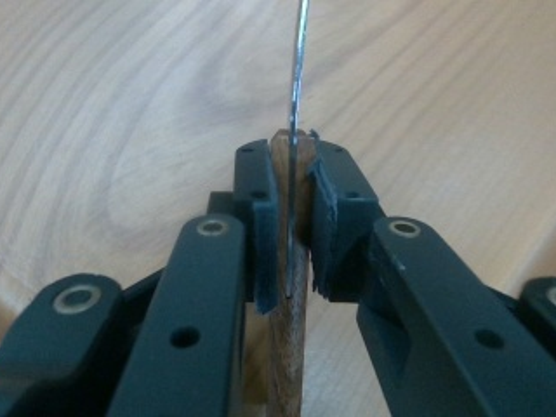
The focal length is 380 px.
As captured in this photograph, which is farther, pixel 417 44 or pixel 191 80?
pixel 417 44

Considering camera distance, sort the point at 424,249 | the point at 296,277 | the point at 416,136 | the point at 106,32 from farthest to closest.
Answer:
the point at 416,136 > the point at 106,32 > the point at 296,277 > the point at 424,249

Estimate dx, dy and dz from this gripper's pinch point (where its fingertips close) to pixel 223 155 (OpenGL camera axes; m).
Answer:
(-0.019, 0.014, -0.023)

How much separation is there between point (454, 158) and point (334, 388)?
101 mm

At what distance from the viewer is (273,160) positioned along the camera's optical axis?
10.3 centimetres

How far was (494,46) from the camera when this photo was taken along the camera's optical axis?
15.9 cm

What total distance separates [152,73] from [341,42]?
70mm

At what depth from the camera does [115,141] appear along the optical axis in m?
0.122

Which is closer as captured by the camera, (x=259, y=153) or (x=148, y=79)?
(x=259, y=153)

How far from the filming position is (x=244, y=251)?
0.076 metres

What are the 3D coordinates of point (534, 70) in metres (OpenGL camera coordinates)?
(0.109, 0.059, -0.164)

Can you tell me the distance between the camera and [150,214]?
0.125m

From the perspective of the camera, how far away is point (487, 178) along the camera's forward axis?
0.158 meters

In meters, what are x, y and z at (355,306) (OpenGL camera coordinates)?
(0.029, -0.037, -0.142)

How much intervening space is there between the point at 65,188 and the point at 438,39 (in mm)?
150

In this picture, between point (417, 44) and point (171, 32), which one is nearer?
point (171, 32)

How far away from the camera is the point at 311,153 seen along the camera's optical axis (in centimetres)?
10.2

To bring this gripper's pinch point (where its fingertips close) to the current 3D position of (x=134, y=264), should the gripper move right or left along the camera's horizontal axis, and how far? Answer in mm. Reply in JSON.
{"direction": "left", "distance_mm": 48}

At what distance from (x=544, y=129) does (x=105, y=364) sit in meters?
0.187

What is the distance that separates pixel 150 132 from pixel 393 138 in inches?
3.55

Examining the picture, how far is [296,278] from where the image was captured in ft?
0.330

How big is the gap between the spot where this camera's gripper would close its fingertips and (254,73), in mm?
51

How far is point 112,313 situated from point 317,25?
124 millimetres

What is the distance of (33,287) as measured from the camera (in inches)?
4.54

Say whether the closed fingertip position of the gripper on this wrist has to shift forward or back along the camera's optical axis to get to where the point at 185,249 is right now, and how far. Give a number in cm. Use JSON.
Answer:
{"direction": "back", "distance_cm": 3.5}

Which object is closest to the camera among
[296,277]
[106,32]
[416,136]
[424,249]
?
[424,249]

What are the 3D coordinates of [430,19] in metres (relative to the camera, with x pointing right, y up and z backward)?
(0.060, 0.075, -0.152)
